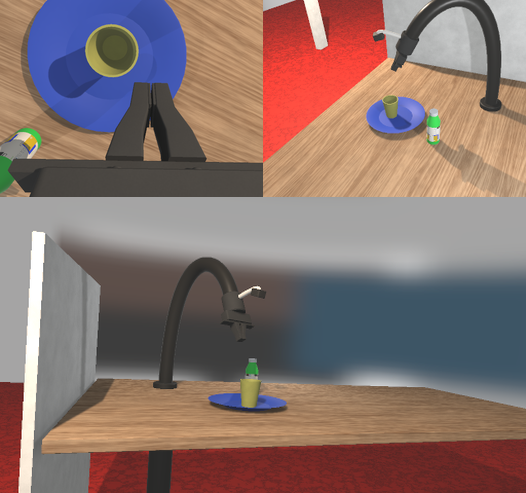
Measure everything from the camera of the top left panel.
does the bottle located at 1,160 fall within 40 cm of gripper tips
Answer: Yes.
